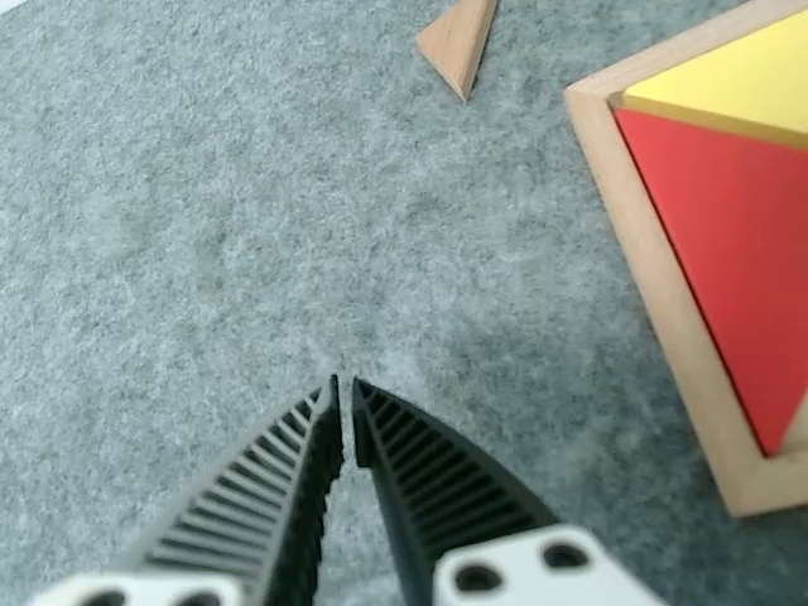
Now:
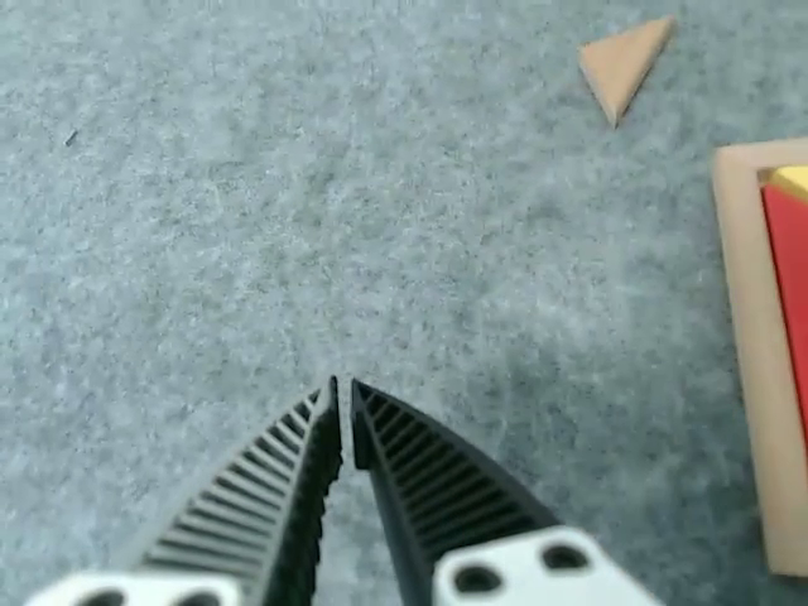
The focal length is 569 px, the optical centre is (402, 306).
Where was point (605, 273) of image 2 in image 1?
[491, 248]
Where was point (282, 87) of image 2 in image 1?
[165, 166]
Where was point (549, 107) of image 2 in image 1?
[405, 103]
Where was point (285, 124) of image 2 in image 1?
[174, 199]
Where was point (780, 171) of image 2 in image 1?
[628, 91]
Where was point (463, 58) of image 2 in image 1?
[318, 84]
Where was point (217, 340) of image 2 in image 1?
[150, 429]
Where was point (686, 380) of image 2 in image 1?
[595, 334]
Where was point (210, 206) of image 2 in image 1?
[123, 299]
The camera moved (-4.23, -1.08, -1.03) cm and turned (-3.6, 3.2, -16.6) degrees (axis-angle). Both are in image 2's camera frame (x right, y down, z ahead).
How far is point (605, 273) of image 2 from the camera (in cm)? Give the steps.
Match in image 1: (491, 248)
Lens distortion: small
Without the rotation = (491, 248) rotated by (3.6, -3.2, 16.6) degrees = (478, 236)
Shift in x = 478 − 605 = -127 px
Pixels from centre = 478 − 402 = 76 px
Depth = (focal length × move right − pixels from centre × move ahead) / shift = (569 × (-4.23) − 76 × (-1.03)) / (-127) = (-2406.87 − (-78.28)) / (-127) = -2328.59 / (-127) = 18.3 cm
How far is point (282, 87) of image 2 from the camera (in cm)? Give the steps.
Match in image 1: (165, 166)
Lens distortion: small
Without the rotation = (165, 166) rotated by (3.6, -3.2, 16.6) degrees = (180, 54)
Shift in x = 180 − 282 = -102 px
Pixels from centre = 180 − 402 = -222 px
Depth = (focal length × move right − pixels from centre × move ahead) / shift = (569 × (-4.23) − (-222) × (-1.03)) / (-102) = (-2406.87 − 228.66) / (-102) = -2635.53 / (-102) = 25.8 cm
